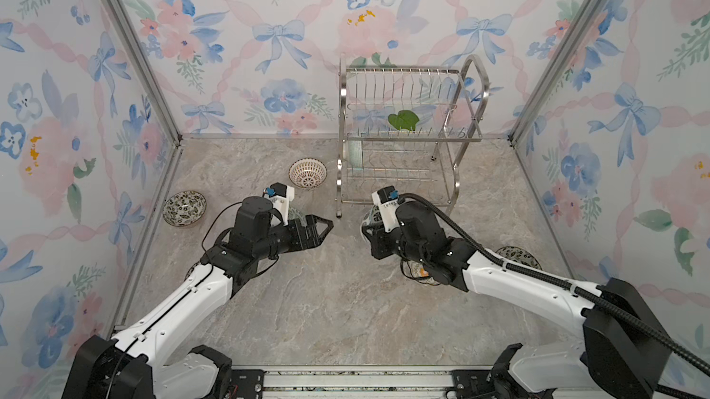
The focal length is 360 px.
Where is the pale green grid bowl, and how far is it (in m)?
(354, 150), 1.030 m
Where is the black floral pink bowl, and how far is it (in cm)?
(185, 206), 102.6 cm
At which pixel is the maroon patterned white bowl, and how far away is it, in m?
(308, 173), 1.104 m
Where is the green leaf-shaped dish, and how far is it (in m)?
(405, 120), 0.880 m
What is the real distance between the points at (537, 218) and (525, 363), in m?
0.528
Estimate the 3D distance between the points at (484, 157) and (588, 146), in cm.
29.2
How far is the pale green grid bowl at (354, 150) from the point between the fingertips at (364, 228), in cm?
27.0
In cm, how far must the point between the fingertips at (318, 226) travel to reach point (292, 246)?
10.5
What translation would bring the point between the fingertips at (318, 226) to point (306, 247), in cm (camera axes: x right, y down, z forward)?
-2.1, 2.7, -9.9
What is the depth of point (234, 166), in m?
1.151
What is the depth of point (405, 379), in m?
0.776
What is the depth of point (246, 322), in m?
0.843
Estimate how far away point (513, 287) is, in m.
0.528
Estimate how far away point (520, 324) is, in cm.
84.3
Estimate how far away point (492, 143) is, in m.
1.225
